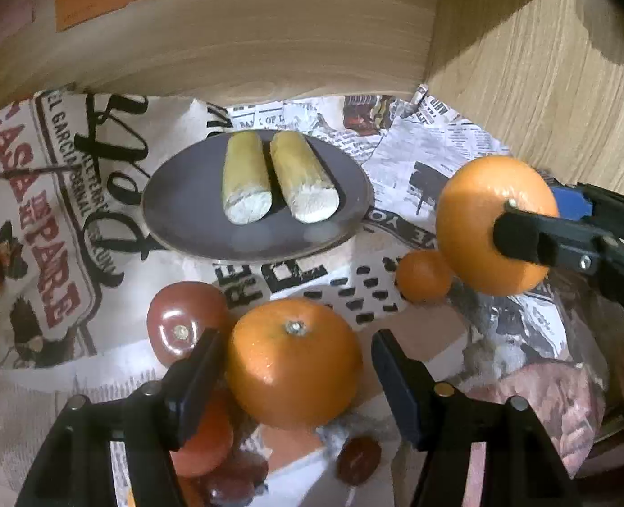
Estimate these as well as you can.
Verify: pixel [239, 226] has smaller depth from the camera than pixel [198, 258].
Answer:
No
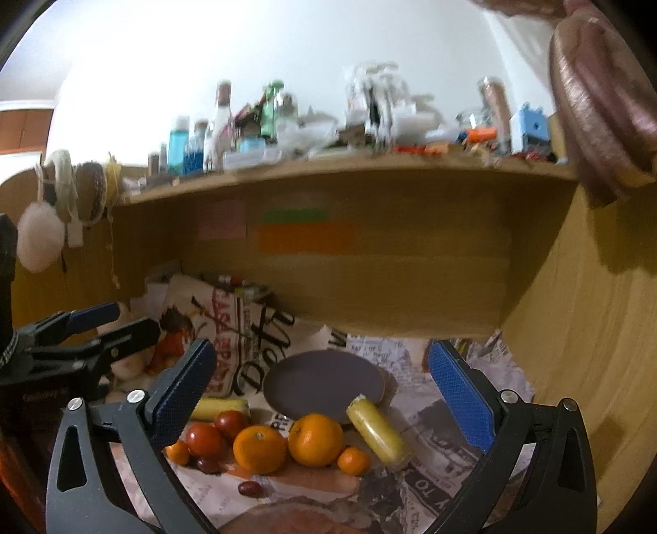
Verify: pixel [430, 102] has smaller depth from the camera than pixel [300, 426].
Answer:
No
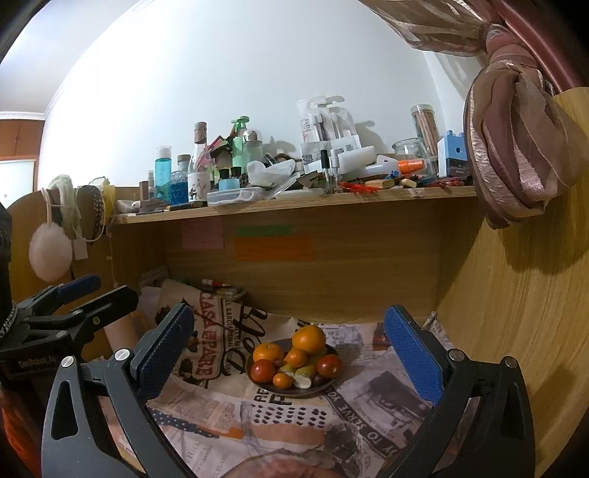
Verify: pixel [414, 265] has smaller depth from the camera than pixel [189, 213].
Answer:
No
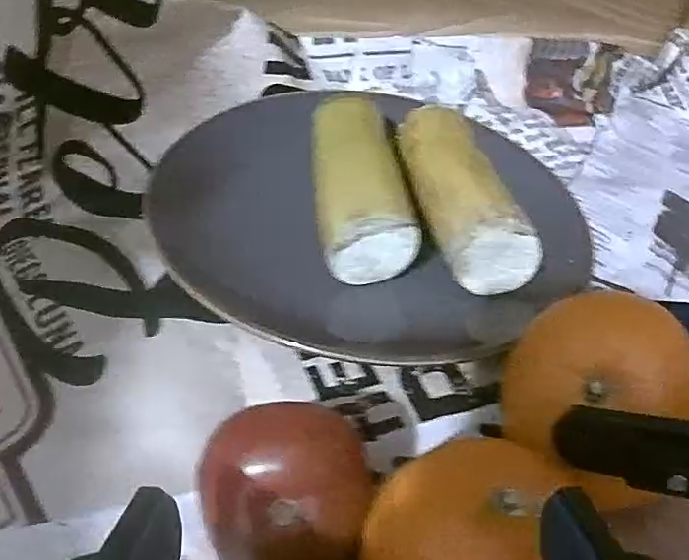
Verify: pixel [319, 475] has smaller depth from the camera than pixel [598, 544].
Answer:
No
